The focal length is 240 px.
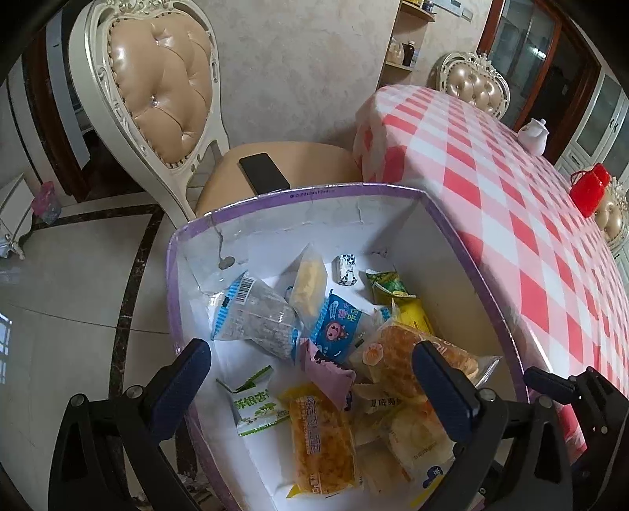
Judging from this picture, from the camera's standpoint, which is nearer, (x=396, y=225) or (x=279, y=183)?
(x=396, y=225)

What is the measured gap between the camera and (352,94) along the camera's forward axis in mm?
909

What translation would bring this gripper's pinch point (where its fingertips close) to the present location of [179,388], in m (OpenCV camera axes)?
(-0.047, 0.007, -0.059)

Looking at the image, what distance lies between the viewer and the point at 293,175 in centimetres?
59.3

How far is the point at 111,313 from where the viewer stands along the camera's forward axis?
32.56 inches

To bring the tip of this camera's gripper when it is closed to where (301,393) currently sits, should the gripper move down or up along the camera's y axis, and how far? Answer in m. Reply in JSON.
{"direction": "down", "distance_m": 0.075}

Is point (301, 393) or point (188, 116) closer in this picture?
point (301, 393)

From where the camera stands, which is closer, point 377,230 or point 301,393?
point 301,393

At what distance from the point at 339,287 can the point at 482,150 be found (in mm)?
434

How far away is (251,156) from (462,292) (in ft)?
2.03

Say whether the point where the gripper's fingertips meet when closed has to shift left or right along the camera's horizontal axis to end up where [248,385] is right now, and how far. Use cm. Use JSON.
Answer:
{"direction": "left", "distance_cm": 5.5}

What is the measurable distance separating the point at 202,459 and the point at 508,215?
0.40m

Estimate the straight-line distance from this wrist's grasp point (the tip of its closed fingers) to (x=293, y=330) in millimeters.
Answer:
104

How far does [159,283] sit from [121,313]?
242 mm

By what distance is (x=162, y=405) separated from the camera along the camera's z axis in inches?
2.30

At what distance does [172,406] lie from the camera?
64 millimetres

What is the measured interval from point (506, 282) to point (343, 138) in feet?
3.89

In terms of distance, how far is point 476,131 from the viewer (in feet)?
1.50

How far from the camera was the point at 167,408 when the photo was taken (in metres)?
0.06

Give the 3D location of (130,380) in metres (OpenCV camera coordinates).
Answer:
(-0.722, 0.438, 0.698)

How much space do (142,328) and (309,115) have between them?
4.044 ft

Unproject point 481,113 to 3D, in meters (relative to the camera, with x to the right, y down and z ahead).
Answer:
(0.762, -0.708, 0.702)

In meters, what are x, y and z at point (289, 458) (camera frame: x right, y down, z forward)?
(-0.020, 0.185, 0.187)

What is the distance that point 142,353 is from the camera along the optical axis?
2.521ft

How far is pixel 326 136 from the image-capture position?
1.12 metres

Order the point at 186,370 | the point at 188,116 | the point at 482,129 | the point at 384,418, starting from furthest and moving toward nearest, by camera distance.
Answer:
the point at 482,129, the point at 188,116, the point at 384,418, the point at 186,370

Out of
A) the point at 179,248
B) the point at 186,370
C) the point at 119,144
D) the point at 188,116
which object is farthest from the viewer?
the point at 188,116
